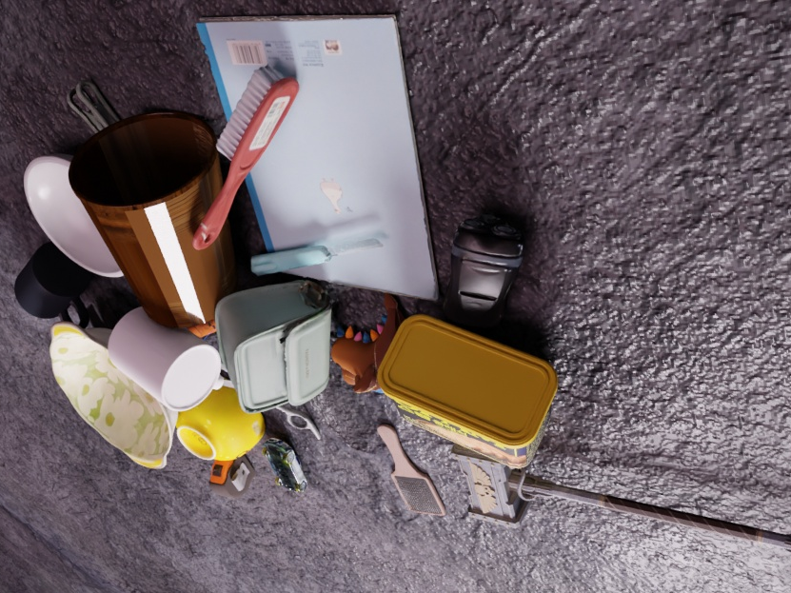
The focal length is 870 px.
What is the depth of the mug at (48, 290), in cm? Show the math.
Edges: (22, 268), (89, 320)
Physical span ≈ 10.2 cm
Span in pixels = sqrt((89 - 22)^2 + (320 - 268)^2) = 85 px
Distance = focal length * physical span / span in pixels = 870 * 10.2 / 85 = 104.4 cm
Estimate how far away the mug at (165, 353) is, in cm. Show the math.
Edges: (115, 325), (216, 388)
Physical span ≈ 12.2 cm
Span in pixels = sqrt((216 - 115)^2 + (388 - 325)^2) = 119 px
Distance = focal length * physical span / span in pixels = 870 * 12.2 / 119 = 89.2 cm
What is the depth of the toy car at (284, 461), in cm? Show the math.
Edges: (272, 437), (299, 492)
Physical span ≈ 7.5 cm
Span in pixels = sqrt((299 - 272)^2 + (492 - 437)^2) = 61 px
Distance = focal length * physical span / span in pixels = 870 * 7.5 / 61 = 107.0 cm
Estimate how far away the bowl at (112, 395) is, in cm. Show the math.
Edges: (51, 329), (170, 451)
Physical span ≈ 20.4 cm
Span in pixels = sqrt((170 - 51)^2 + (451 - 329)^2) = 170 px
Distance = focal length * physical span / span in pixels = 870 * 20.4 / 170 = 104.4 cm
